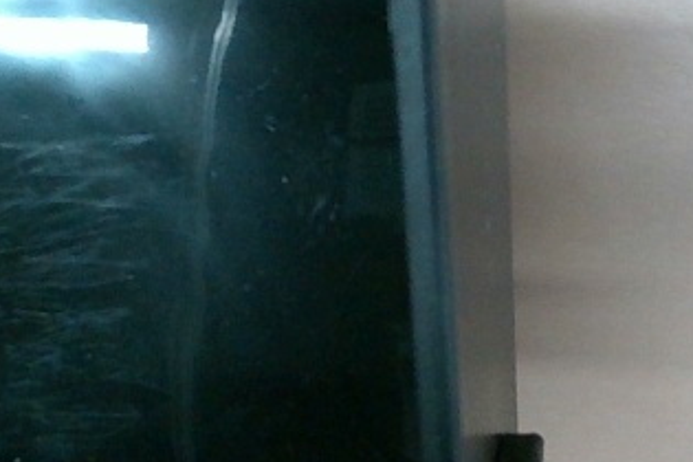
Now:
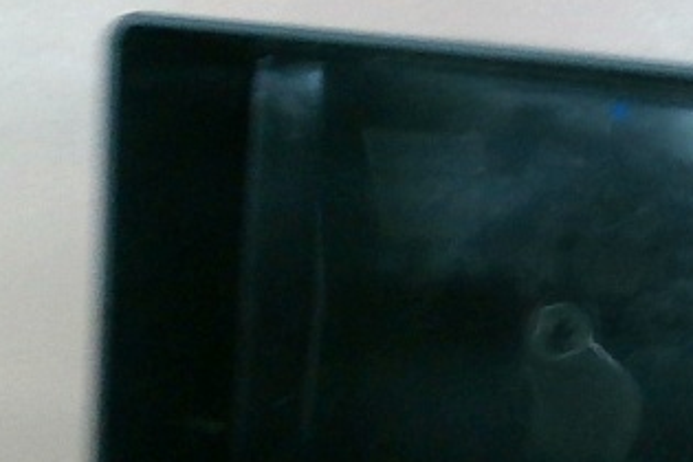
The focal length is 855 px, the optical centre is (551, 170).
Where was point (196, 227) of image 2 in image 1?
out of view
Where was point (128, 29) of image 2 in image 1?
out of view
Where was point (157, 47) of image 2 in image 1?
out of view
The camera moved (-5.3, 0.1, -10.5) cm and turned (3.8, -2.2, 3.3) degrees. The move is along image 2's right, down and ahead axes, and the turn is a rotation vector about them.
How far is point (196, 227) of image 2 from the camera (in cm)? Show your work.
In image 1: out of view, so can't triangulate
Depth by eye ≈ 35.9 cm
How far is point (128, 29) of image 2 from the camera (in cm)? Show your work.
In image 1: out of view, so can't triangulate
Depth by eye ≈ 29.6 cm
